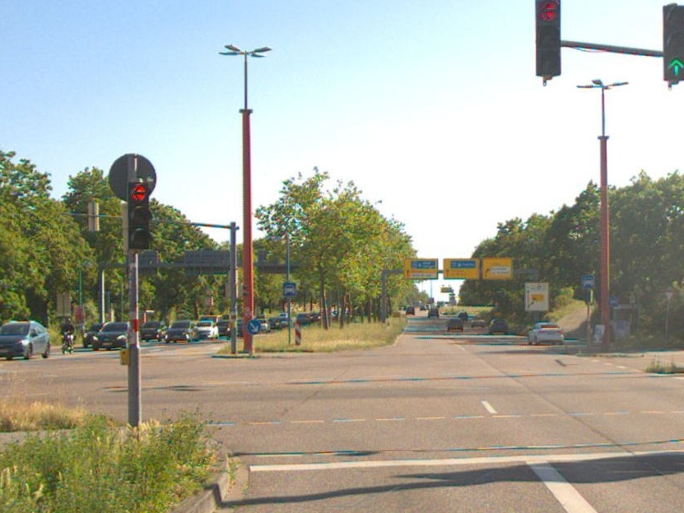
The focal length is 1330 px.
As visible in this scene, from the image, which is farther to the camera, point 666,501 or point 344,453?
point 344,453

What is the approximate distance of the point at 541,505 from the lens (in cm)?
1096

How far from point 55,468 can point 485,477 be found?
4894mm

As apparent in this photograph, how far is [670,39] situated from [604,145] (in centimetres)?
4532

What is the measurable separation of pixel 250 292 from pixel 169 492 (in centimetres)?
4925

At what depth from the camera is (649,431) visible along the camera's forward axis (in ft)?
60.7

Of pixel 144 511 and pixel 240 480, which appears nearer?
pixel 144 511

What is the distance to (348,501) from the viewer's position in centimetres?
1108

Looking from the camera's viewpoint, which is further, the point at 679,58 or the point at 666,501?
the point at 679,58

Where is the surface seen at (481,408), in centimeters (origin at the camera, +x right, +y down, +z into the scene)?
(249, 258, 2344)

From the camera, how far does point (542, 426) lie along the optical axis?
64.9 ft

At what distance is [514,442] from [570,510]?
637cm

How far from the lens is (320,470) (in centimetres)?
1366

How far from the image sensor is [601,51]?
820 inches

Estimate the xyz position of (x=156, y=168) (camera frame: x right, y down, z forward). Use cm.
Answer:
(-237, -107, 1740)

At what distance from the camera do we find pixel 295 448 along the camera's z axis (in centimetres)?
1615

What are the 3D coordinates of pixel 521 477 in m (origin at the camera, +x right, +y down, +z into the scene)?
(1.77, 2.08, 12.97)

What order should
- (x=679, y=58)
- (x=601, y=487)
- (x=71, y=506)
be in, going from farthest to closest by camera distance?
1. (x=679, y=58)
2. (x=601, y=487)
3. (x=71, y=506)

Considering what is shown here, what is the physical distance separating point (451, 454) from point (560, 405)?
9.39 meters

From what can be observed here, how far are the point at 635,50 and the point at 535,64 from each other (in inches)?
70.8

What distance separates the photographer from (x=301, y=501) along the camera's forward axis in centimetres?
1119

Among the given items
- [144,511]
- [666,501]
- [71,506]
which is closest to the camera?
[71,506]

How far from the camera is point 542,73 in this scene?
2026 cm
